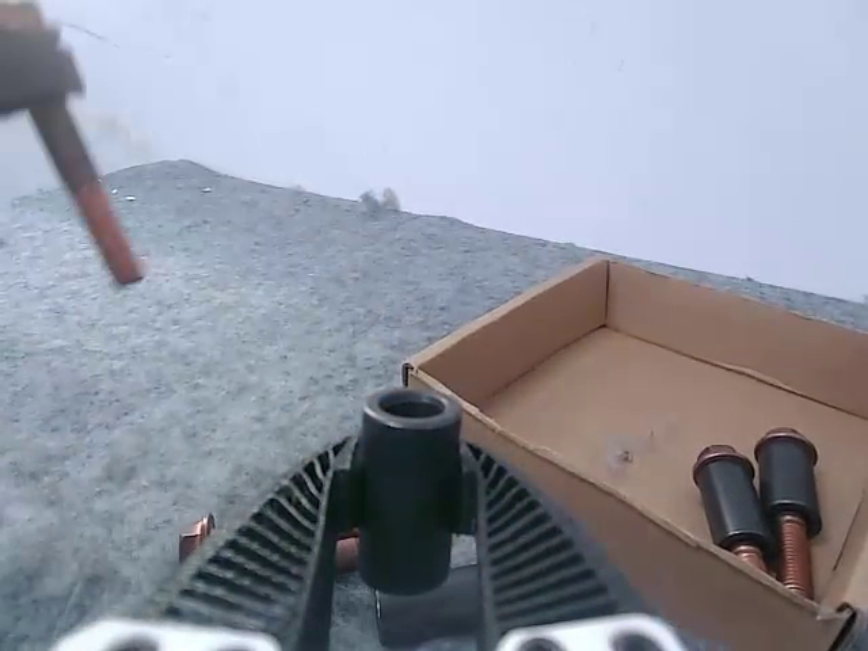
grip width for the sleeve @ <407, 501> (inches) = 0.8
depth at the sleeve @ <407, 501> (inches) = 4.3
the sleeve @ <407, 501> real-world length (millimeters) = 38
